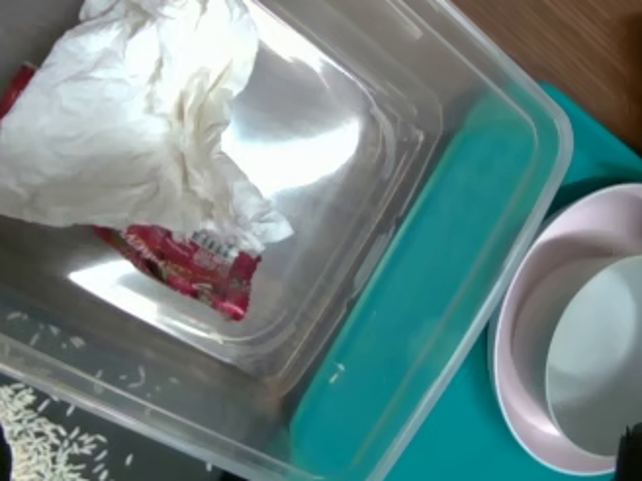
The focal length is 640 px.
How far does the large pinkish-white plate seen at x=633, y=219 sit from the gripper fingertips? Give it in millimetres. 364
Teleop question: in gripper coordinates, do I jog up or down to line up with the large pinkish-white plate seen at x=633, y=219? down
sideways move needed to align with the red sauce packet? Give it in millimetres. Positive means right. -49
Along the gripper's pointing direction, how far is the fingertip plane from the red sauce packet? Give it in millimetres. 173
